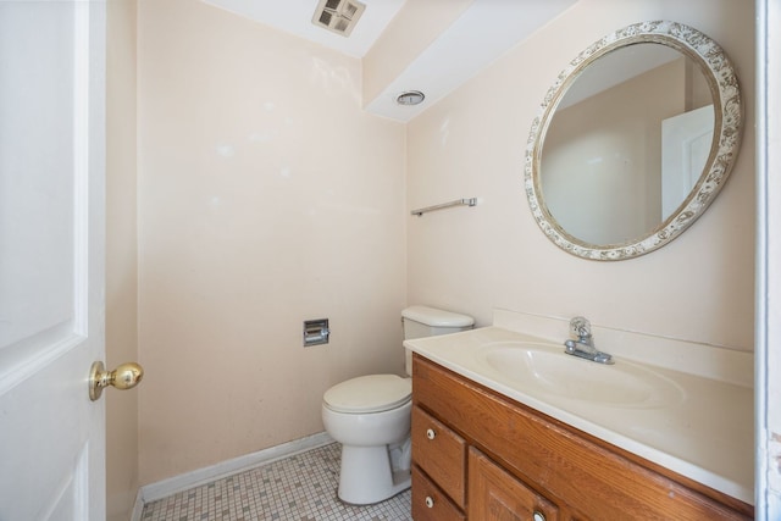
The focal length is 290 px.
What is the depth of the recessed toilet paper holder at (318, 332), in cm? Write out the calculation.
Opposite edges: (316, 319), (316, 345)
True size ≈ 16.0 cm
Size in pixels = 345 - 319 = 26 px
Distance = focal length * true size / size in pixels = 290 * 16.0 / 26 = 178.5 cm
